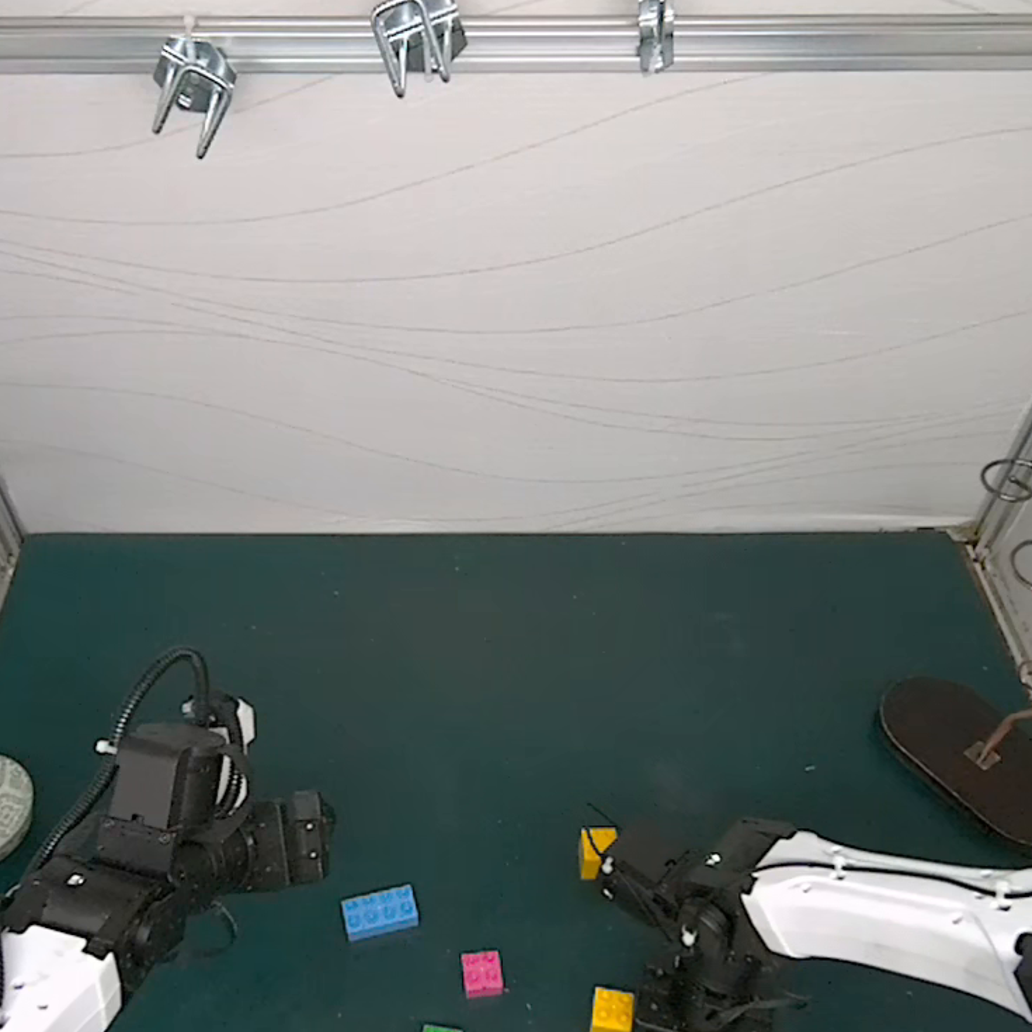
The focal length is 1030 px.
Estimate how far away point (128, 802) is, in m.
0.625
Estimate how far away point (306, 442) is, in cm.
116.3
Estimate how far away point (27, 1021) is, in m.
0.507
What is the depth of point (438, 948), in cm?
90.8
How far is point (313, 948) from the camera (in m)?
0.919
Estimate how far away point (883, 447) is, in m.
1.182
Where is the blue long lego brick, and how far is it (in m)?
(369, 916), 0.916 m
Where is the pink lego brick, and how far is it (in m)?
(483, 969), 0.881 m
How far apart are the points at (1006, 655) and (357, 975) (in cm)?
79.0
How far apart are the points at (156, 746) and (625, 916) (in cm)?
36.4
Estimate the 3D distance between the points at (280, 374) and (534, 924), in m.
0.616
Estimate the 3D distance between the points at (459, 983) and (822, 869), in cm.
38.5
